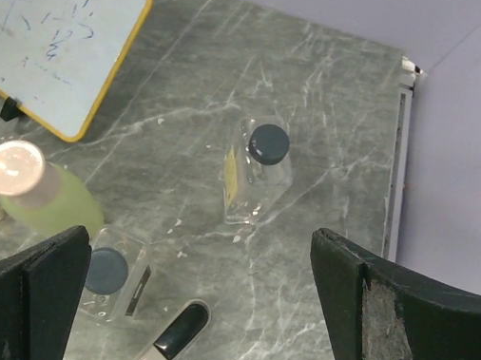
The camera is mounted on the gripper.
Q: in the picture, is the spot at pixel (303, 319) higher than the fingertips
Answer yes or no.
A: No.
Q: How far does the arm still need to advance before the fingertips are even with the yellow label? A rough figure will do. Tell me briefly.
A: Approx. 0.19 m.
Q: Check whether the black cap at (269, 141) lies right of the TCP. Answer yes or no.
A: yes
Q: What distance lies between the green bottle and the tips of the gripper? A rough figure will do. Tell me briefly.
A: It's 0.22 m.
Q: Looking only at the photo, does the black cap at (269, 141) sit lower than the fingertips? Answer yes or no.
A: No.
